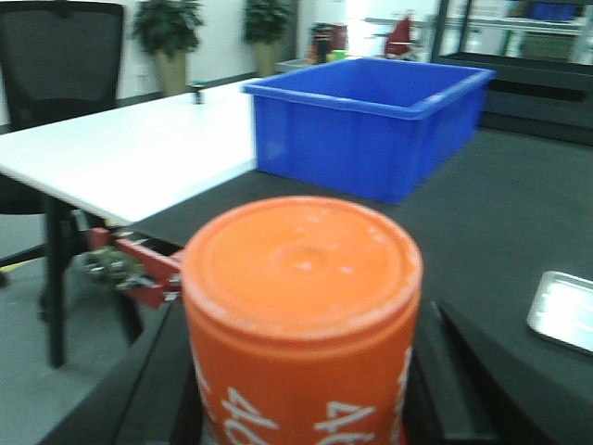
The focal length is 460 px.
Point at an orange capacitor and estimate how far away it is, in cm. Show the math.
Pixel: (301, 307)
Opposite edges: (187, 320), (415, 320)
Apparent span = 415 − 187 = 228 px
Real span ≈ 3.9 cm
Distance from the camera = focal length × real span / apparent span = 460 × 3.9 / 228 = 7.9 cm
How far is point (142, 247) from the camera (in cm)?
68.9
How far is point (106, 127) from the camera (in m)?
1.296
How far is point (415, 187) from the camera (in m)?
0.876
